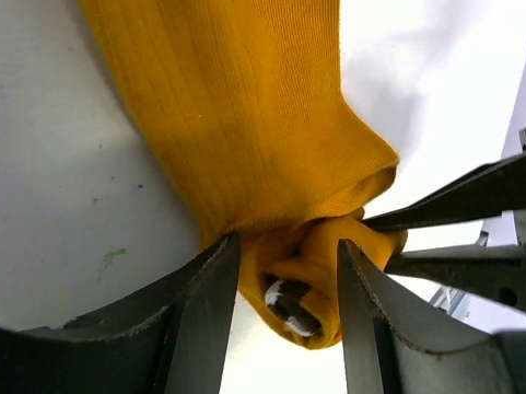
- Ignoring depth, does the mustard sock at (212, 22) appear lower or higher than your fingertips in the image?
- Higher.
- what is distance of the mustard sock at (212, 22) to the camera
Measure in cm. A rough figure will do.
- Around 12 cm.
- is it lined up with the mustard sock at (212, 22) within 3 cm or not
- No.
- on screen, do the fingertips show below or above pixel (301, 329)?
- Above.
